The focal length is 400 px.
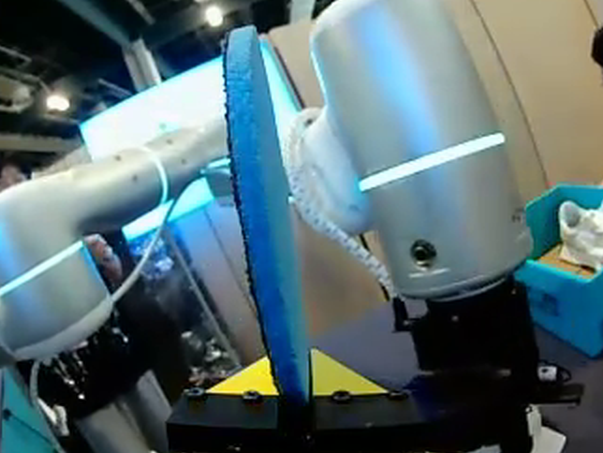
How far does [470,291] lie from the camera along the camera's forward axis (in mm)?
208

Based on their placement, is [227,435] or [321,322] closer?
[227,435]

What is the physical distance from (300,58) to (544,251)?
5.255ft

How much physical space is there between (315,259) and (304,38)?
1.202 meters

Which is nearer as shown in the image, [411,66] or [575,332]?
[411,66]

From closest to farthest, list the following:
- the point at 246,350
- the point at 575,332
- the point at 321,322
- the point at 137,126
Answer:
the point at 575,332 < the point at 137,126 < the point at 321,322 < the point at 246,350

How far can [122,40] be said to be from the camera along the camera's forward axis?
4.597m

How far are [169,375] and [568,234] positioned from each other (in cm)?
227.4

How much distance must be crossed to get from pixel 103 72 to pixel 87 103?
2.345 ft

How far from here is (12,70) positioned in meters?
3.990

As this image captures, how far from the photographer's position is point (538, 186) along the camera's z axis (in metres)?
2.359

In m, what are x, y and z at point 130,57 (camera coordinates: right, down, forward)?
(-2.461, -2.407, 4.898)

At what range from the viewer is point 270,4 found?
18.873 feet

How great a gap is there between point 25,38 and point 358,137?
5414mm

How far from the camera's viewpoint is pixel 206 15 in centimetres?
508.2

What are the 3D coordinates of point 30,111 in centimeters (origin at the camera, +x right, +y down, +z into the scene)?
(-413.7, -170.9, 480.4)

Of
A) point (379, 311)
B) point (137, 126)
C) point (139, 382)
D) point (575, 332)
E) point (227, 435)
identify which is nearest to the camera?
point (227, 435)

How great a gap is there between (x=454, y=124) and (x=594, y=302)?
44.9 cm

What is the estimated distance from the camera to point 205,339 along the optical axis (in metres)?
2.278

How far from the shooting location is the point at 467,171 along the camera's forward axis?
0.632 ft

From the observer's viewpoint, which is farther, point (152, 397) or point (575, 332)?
point (152, 397)

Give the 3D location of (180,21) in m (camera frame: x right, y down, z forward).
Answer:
(-1.771, -2.985, 5.020)

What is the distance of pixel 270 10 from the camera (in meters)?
5.831
